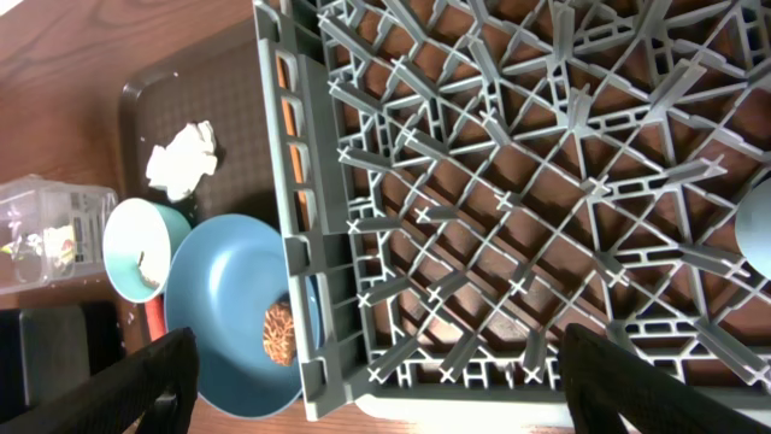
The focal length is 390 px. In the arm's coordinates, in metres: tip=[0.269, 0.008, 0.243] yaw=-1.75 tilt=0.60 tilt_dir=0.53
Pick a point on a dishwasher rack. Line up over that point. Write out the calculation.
Dishwasher rack: pixel (506, 158)
Going straight down, the gripper lands at: (506, 262)
Error right in the picture ≈ 0.000 m
Error up in the picture ≈ 0.086 m
Picture right, in the arm's axes = (cos(yaw), sin(yaw)) = (cos(-1.75), sin(-1.75)) = (-0.178, -0.984)
Picture up, in the arm's axes = (-sin(yaw), cos(yaw)) = (0.984, -0.178)
Move = error right × picture right + error up × picture up = 0.000 × (-0.178, -0.984) + 0.086 × (0.984, -0.178) = (0.085, -0.015) m
New position = tip + move = (0.269, 0.008) + (0.085, -0.015) = (0.354, -0.007) m
Length of the move = √(0.085² + (-0.015)²) = 0.086 m
Already lined up (within 0.02 m)? 0.086 ≥ 0.02, so no
